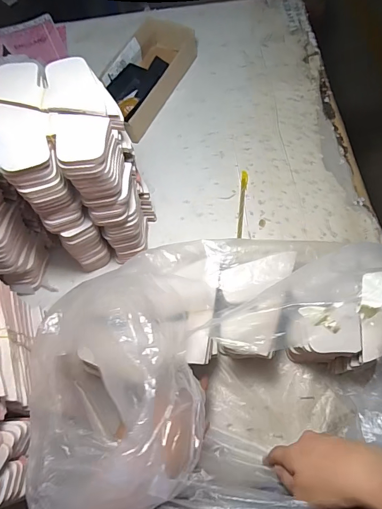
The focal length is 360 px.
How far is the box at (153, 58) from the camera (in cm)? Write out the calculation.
Endpoints: (193, 30), (126, 129)
True size: about 24.9 cm
Size in pixels = sqrt((193 - 126)^2 + (129 - 30)^2) = 120 px
Distance = focal length * true size / size in pixels = 360 * 24.9 / 120 = 74.7 cm
